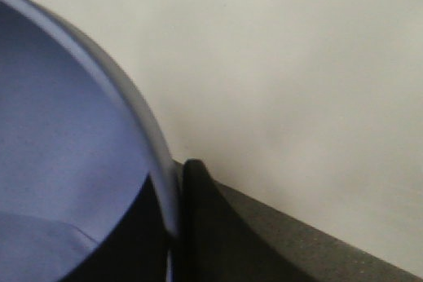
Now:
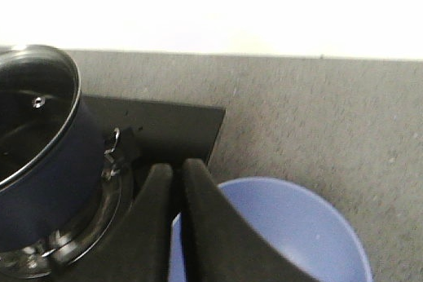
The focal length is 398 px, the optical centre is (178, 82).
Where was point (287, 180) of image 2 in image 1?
out of view
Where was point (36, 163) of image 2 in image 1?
out of view
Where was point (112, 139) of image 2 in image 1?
out of view
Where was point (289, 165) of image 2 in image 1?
out of view
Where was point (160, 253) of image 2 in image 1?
on the gripper
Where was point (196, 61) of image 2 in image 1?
[334, 251]
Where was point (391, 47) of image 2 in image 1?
out of view
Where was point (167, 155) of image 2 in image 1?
out of view
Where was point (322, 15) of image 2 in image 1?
out of view
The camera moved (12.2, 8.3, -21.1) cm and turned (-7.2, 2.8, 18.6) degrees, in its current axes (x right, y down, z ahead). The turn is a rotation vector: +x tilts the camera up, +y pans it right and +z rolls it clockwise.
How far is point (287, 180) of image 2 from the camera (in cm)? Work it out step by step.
In image 1: out of view, so can't triangulate
Estimated depth ≈ 40.4 cm
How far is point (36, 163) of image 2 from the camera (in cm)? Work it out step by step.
In image 1: out of view, so can't triangulate
Estimated depth ≈ 30.3 cm
